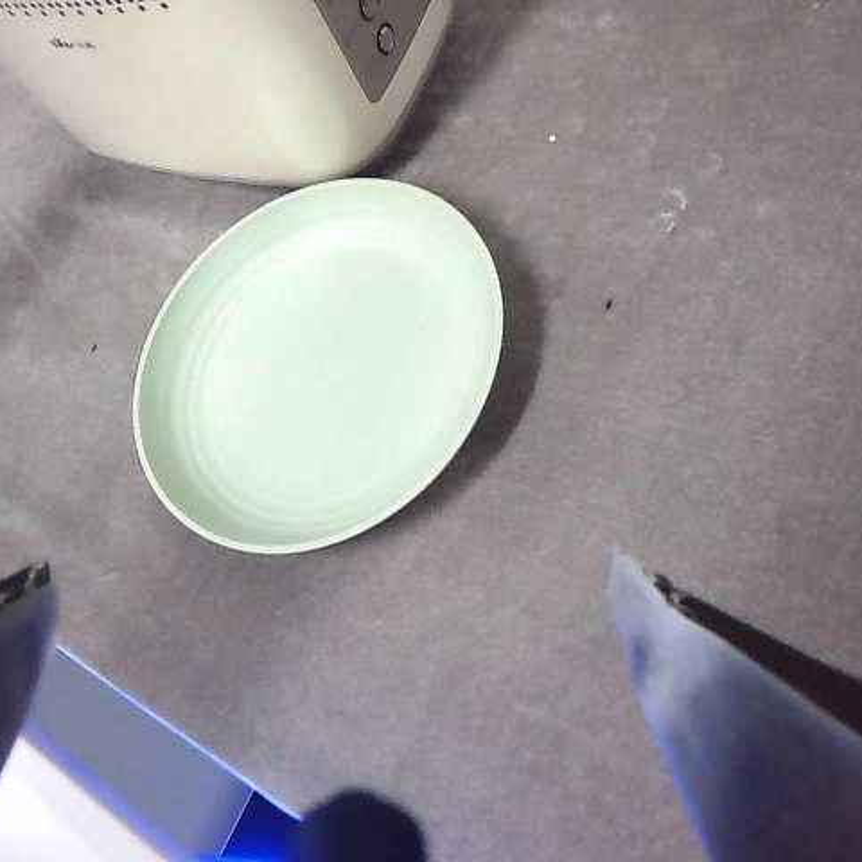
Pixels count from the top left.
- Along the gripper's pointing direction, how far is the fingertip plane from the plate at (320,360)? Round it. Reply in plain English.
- In the pointing direction, the distance still to close between the jaws and the plate at (320,360) is 28cm.
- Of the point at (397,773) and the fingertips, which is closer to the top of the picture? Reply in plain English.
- The fingertips are nearer the top of the picture than the point at (397,773).
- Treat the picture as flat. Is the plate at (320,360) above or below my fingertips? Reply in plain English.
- The plate at (320,360) appears above the fingertips in the picture.
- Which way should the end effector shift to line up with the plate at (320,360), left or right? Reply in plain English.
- To grasp the plate at (320,360), the jaws have to slide left.
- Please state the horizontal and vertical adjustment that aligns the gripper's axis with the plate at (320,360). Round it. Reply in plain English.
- To line the gripper up with the plate at (320,360) in its own frame, it should move 1cm to the left and 4cm down.
